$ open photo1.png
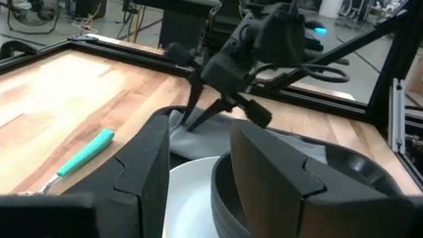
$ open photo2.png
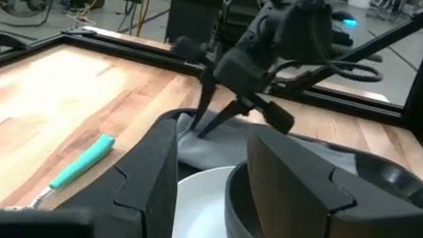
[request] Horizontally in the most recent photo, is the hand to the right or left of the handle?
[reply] right
